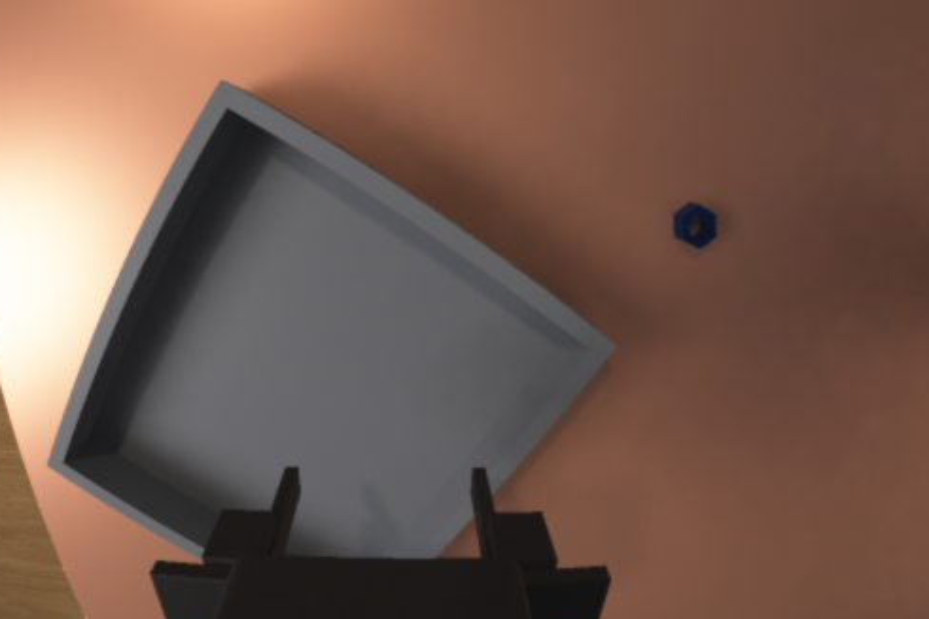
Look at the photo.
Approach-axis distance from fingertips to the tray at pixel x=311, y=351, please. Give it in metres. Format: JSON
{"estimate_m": 0.059}
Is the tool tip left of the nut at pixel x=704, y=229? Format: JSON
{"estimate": true}
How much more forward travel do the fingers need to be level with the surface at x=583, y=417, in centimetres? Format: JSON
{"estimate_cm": 6.3}
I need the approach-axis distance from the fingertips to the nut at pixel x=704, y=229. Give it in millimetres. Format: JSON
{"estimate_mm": 60}
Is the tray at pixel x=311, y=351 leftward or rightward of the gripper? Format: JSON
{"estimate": "left"}
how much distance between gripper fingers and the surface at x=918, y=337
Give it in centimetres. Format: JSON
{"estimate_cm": 30.2}
